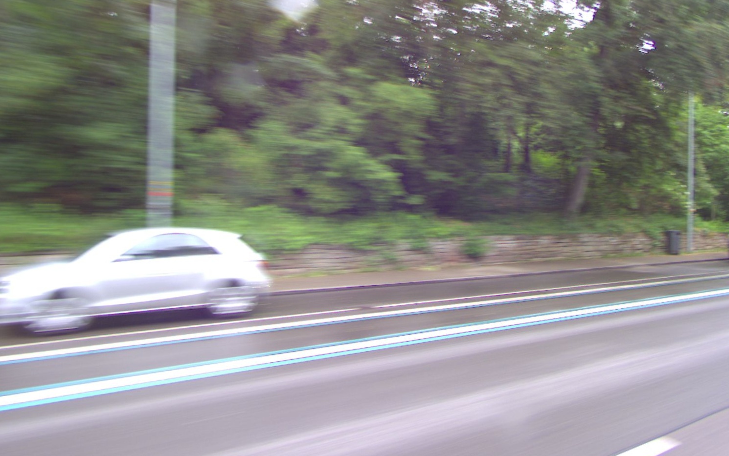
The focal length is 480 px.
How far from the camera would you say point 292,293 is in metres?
10.1

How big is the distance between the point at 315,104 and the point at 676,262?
45.7 feet

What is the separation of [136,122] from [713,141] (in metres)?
29.7

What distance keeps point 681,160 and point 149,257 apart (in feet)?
89.9

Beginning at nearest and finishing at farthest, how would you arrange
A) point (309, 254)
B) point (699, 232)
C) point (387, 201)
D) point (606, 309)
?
point (606, 309) → point (309, 254) → point (387, 201) → point (699, 232)

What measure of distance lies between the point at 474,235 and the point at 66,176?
476 inches

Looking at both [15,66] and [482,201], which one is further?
[482,201]

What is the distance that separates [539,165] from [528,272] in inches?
656

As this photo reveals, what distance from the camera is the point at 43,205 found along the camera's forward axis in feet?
37.6

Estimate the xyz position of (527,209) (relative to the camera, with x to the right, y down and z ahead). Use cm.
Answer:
(703, -79, 2142)

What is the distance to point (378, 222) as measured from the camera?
49.1ft

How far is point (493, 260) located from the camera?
16.6 m

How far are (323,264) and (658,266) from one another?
1122cm

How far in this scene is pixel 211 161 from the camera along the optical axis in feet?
53.5

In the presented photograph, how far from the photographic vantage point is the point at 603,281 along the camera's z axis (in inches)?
496

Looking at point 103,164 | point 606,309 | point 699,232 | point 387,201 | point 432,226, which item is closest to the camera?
point 606,309

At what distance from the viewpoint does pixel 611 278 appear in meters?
13.4

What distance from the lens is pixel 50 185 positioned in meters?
12.5

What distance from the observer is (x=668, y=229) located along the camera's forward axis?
22437 mm

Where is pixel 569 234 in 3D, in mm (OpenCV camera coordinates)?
(7874, 217, 19187)

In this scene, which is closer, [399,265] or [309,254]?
[309,254]

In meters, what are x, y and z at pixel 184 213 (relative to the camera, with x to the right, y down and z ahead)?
(-4.94, -0.38, 12.88)
